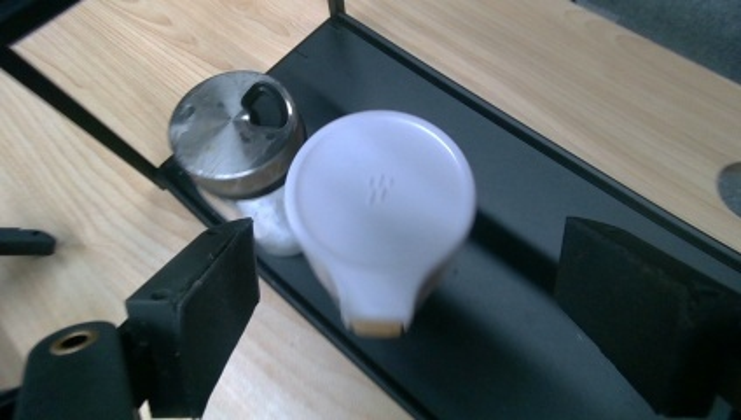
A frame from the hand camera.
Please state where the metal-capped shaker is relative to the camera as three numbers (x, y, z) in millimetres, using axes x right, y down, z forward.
(-55, -33, 155)
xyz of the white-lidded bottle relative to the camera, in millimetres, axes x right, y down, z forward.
(4, -1, 116)
